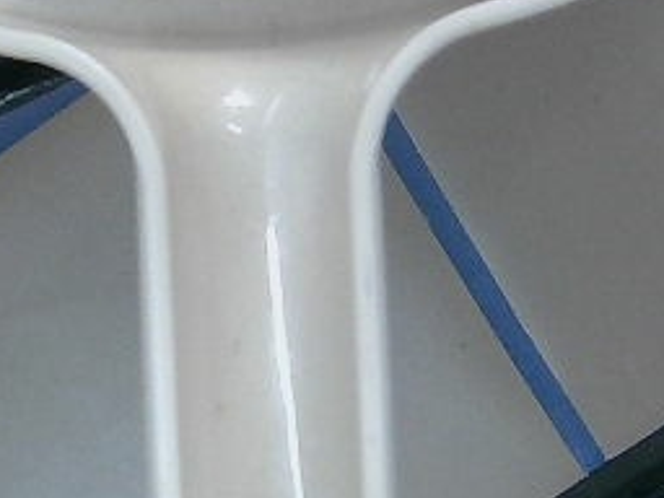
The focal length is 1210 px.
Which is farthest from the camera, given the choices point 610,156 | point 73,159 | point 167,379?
point 610,156

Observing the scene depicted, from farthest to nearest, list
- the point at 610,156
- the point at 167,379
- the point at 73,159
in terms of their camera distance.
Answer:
the point at 610,156 > the point at 73,159 > the point at 167,379

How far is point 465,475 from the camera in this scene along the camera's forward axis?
0.49m

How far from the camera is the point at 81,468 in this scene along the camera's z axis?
445mm

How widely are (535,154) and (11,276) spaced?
0.20 m

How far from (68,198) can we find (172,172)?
0.28 meters

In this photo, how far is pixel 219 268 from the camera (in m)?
0.14

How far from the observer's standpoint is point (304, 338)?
14.2 centimetres

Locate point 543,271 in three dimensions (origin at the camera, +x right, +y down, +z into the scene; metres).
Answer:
(0.079, 0.009, 0.470)

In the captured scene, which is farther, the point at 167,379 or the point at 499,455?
the point at 499,455

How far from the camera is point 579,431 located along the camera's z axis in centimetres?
49.6

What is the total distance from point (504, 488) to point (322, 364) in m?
0.37

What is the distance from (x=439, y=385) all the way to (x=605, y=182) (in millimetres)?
97

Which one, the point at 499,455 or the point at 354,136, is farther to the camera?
the point at 499,455

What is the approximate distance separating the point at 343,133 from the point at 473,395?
34.5cm

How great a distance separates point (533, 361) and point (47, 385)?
188 mm

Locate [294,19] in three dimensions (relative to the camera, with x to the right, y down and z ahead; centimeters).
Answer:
(-0.6, -3.3, 17.9)

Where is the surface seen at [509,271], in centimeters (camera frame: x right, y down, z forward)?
(6.6, 0.9, 46.7)

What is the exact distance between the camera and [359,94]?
0.485 ft

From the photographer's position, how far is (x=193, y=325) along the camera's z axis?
141mm

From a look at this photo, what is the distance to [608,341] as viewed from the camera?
0.48m

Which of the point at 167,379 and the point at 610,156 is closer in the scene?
the point at 167,379

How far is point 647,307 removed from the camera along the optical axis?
484 mm
